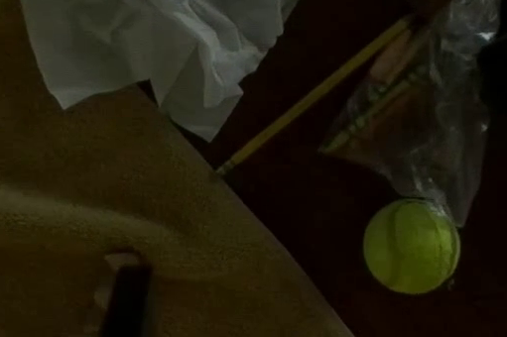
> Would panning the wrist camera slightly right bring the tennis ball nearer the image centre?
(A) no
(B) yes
(B)
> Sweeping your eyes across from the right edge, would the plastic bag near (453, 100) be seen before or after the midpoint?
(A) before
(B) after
(A)
